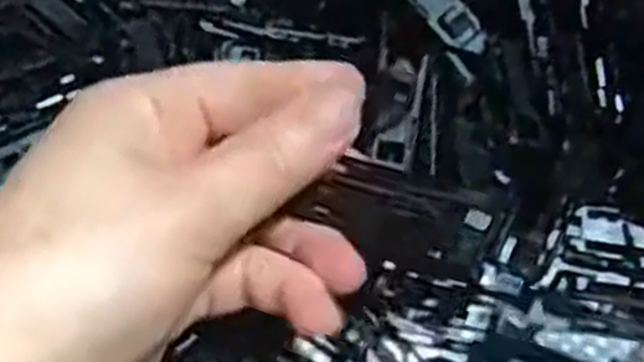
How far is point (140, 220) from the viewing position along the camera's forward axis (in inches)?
7.97

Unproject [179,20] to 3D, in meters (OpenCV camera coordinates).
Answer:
(-0.049, -0.055, 0.334)

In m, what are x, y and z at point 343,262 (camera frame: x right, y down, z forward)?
(0.005, 0.020, 0.243)

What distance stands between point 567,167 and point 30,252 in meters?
0.19

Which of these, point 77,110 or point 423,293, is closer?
point 77,110

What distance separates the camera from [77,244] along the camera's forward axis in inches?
7.72

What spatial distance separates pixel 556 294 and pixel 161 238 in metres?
0.15

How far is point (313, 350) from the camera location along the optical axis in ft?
0.99

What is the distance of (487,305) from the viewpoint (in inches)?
12.23

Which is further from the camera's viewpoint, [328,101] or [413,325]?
[413,325]

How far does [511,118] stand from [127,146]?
0.15 metres

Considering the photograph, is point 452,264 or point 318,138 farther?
point 452,264

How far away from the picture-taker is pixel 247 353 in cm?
29.6

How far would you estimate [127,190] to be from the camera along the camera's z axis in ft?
0.67

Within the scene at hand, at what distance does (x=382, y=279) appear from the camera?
0.31m

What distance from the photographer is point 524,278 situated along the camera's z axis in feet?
1.03

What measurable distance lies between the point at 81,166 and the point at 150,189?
0.02m

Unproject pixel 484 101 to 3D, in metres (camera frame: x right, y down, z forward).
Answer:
(0.053, -0.026, 0.325)

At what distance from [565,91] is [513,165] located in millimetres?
30

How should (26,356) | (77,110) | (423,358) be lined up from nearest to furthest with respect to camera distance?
1. (26,356)
2. (77,110)
3. (423,358)

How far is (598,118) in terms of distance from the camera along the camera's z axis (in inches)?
12.55

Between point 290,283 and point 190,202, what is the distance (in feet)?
0.14

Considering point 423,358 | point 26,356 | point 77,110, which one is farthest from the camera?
point 423,358
